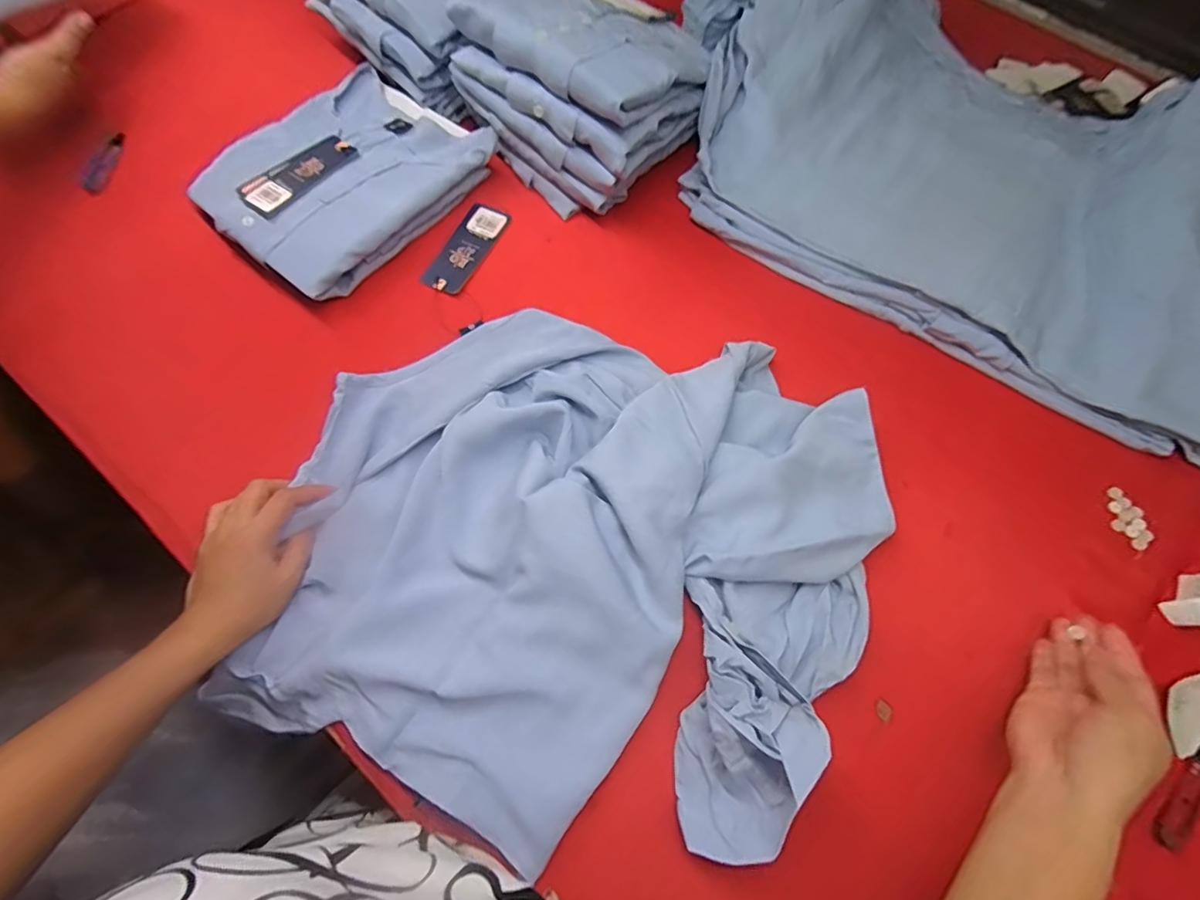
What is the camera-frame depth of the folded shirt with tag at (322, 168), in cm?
58.0
